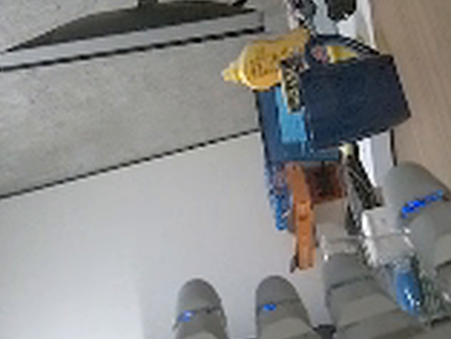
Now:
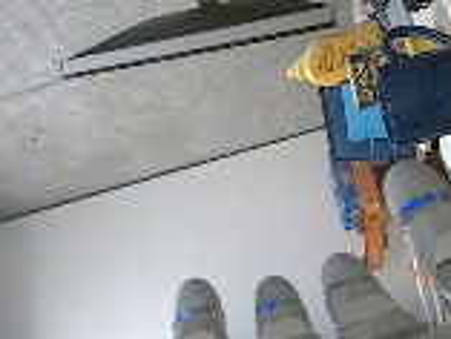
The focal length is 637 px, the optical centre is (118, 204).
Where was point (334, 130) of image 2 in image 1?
[268, 132]
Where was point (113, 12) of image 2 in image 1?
[54, 7]
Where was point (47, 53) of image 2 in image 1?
out of view
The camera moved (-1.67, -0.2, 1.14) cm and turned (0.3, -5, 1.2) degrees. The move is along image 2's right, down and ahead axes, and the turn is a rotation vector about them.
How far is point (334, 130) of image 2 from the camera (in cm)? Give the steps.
Match in image 1: (268, 132)
Lens distortion: small, but non-square pixels can throw off triangulation
Depth ≈ 190.8 cm
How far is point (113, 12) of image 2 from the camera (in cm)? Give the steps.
Match in image 1: (54, 7)
Lens distortion: small, but non-square pixels can throw off triangulation
Depth ≈ 161.8 cm
